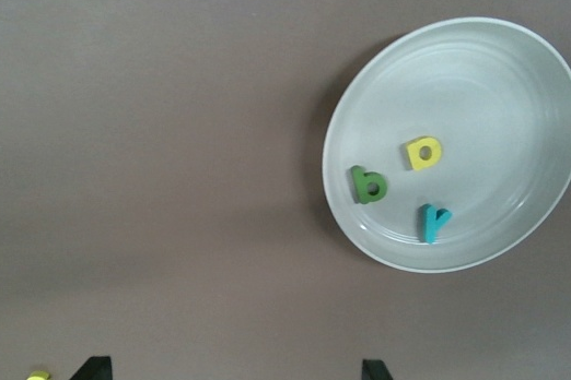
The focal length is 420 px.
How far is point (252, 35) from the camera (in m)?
0.307
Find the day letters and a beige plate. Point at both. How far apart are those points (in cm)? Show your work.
Day letters: pixel (424, 154), depth ≈ 33.8 cm
Beige plate: pixel (529, 61), depth ≈ 30.3 cm
Offset across the image ≈ 8.9 cm
Depth offset = 33.8 − 30.3 = 3.5 cm
Straight-line distance = √(offset across the image² + depth offset²) = √(8.9² + 3.5²) = 9.6 cm
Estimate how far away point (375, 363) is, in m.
0.142
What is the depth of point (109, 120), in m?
0.327
